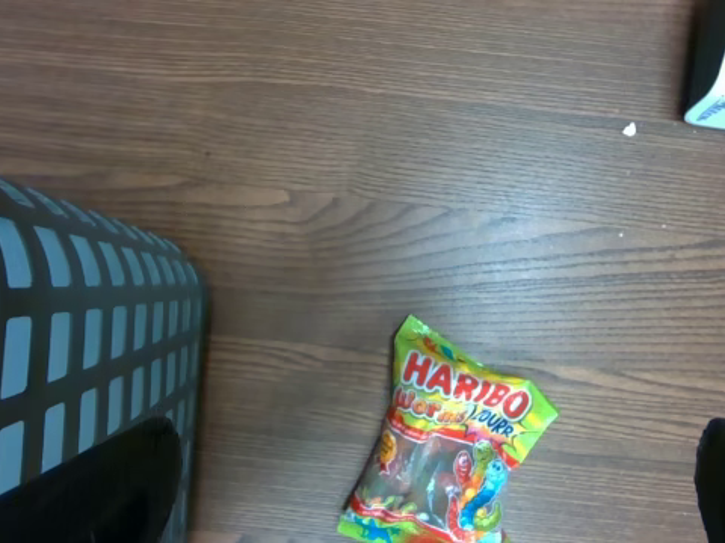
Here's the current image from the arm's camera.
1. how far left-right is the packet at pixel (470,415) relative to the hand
Right: 2.9 centimetres.
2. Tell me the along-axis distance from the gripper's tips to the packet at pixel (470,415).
Approx. 21.8 centimetres.
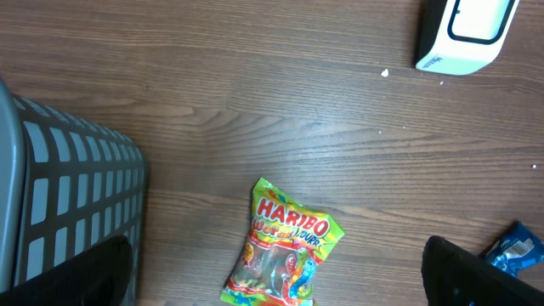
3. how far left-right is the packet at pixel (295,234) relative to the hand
Right: 2.9 centimetres.
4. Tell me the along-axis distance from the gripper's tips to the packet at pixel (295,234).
Approx. 21.8 centimetres.
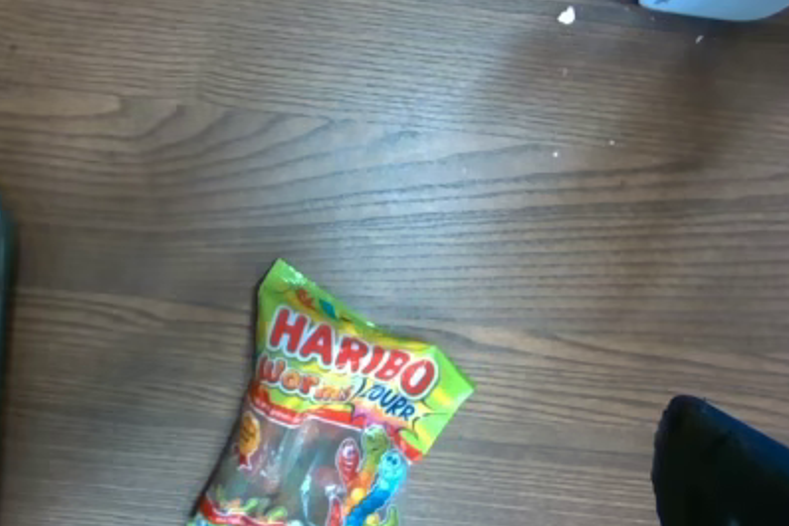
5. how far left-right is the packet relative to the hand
Right: 2.9 centimetres.
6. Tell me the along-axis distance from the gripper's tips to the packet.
Approx. 21.8 centimetres.
